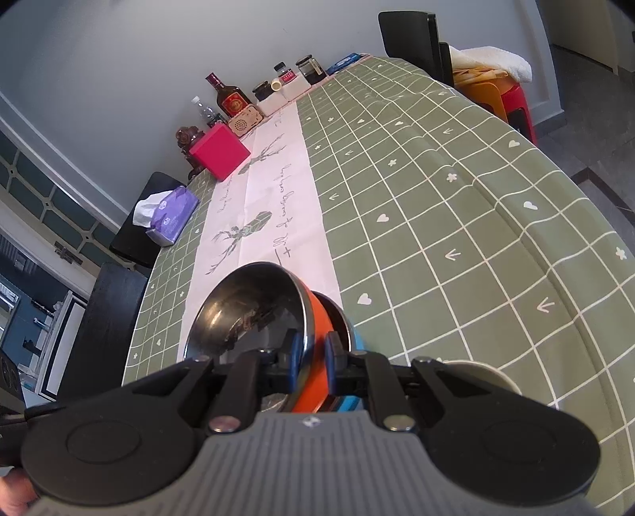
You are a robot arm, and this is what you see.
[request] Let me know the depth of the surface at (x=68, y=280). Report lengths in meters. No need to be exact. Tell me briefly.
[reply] In camera coordinates, the surface at (x=68, y=280) has a depth of 1.51 m.
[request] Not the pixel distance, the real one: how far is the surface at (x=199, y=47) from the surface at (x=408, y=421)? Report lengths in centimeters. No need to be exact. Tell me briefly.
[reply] The straight-line distance between the surface at (x=199, y=47) and the surface at (x=408, y=421) is 115 cm.
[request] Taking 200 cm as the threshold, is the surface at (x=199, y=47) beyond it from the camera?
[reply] No
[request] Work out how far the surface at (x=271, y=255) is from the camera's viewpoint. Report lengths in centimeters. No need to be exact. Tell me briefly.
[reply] The distance from the camera to the surface at (x=271, y=255) is 43 cm.
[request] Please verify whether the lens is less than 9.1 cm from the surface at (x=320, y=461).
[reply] Yes
